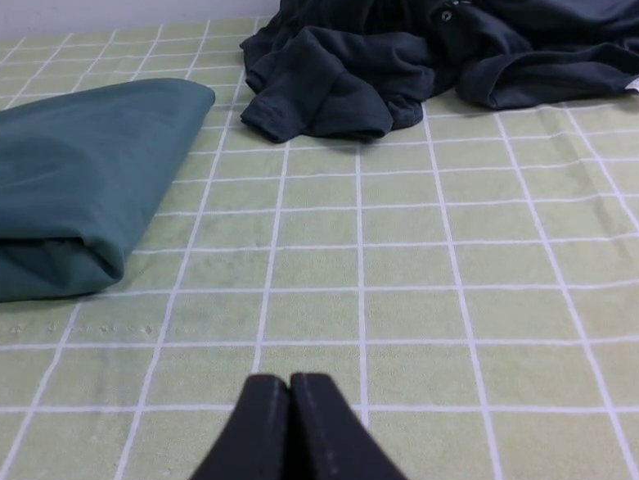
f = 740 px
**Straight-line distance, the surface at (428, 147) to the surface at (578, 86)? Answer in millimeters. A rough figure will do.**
roughly 123 millimeters

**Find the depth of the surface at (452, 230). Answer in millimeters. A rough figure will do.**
roughly 415 millimeters

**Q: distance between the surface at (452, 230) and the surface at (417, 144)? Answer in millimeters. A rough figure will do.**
roughly 106 millimeters

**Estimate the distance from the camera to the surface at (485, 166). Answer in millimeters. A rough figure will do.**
roughly 473 millimeters

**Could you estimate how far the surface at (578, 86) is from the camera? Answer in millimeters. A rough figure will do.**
roughly 535 millimeters

